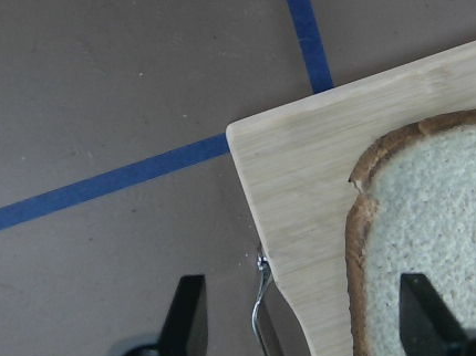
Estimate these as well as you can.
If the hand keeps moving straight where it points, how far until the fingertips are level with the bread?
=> 7.0 cm
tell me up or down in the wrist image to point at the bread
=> up
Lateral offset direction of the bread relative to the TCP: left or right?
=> right
